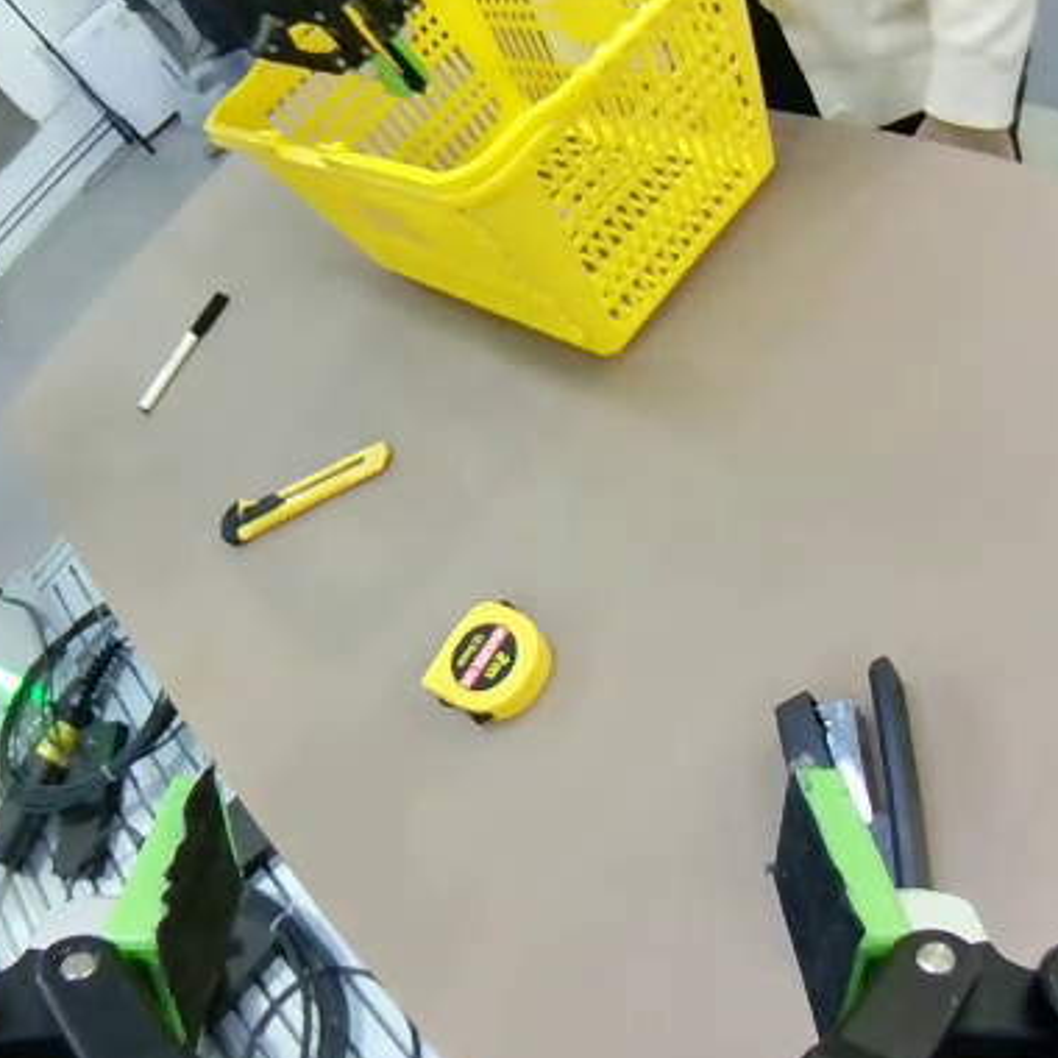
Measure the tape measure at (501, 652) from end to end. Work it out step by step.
Real size ≈ 5.8 cm
Edge pixels: (463, 711), (524, 618)
Apparent size = √((524 - 463)² + (711 - 618)²) = 111 px
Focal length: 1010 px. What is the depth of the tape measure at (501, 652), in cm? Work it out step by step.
Distance = focal length · real size / apparent size = 1010 · 5.8 / 111 = 52.8 cm
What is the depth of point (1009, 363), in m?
0.480
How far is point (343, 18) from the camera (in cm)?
57.9
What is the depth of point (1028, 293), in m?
0.494
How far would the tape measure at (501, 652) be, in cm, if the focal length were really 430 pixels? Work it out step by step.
Distance = focal length · real size / apparent size = 430 · 5.8 / 111 = 22.5 cm
